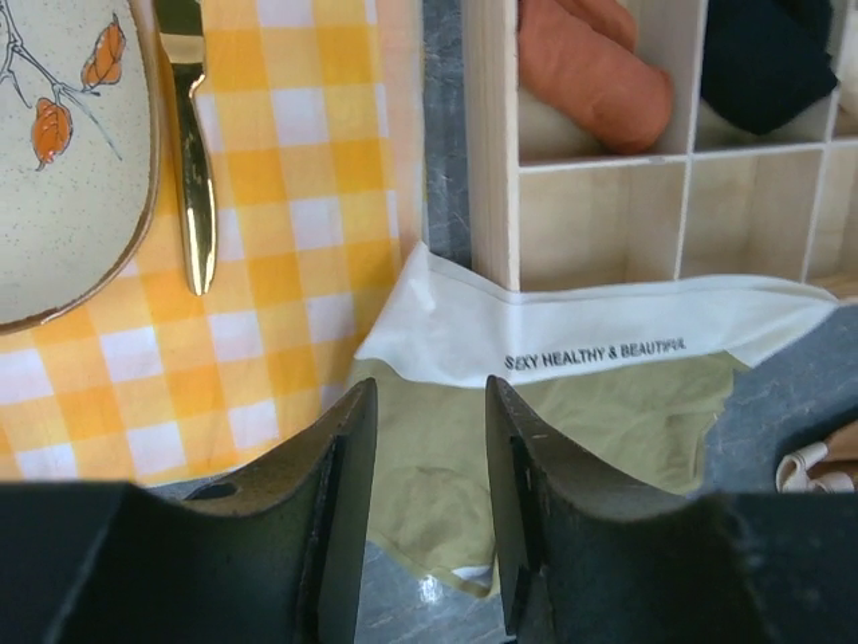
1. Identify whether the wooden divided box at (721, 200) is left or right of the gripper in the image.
right
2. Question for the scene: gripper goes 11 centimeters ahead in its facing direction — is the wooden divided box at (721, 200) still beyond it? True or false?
true
